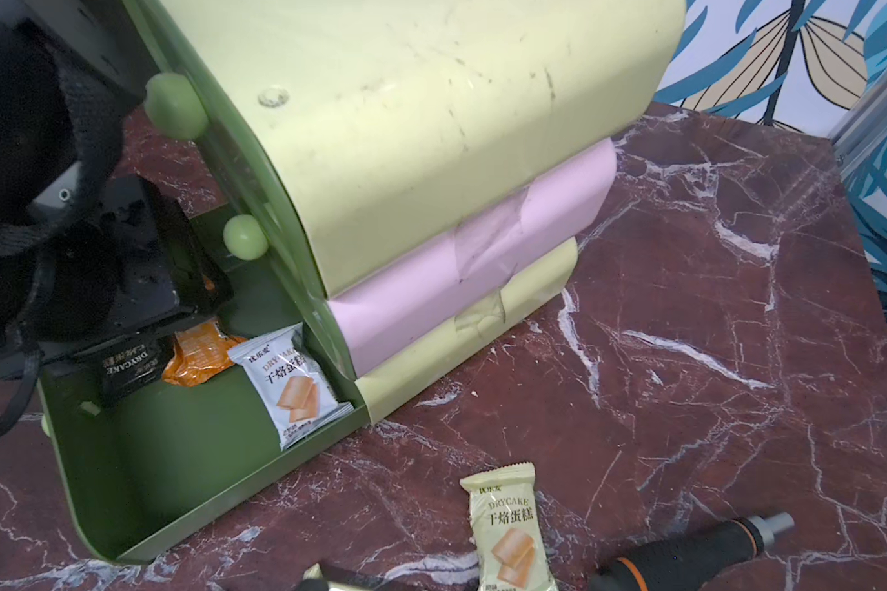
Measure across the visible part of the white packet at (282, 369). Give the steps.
Real size ≈ 7.7 cm
Edges: (263, 335), (317, 429)
Size in the image = √((317 − 263)² + (429 − 335)²) = 108 px
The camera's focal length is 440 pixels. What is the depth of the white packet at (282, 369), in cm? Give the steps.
Distance from the camera = focal length × real size ÷ size in the image = 440 × 7.7 ÷ 108 = 31.4 cm
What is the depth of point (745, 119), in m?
0.558
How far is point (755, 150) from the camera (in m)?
0.509
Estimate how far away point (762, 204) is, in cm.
46.8
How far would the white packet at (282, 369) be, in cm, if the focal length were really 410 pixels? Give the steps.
Distance from the camera = focal length × real size ÷ size in the image = 410 × 7.7 ÷ 108 = 29.2 cm
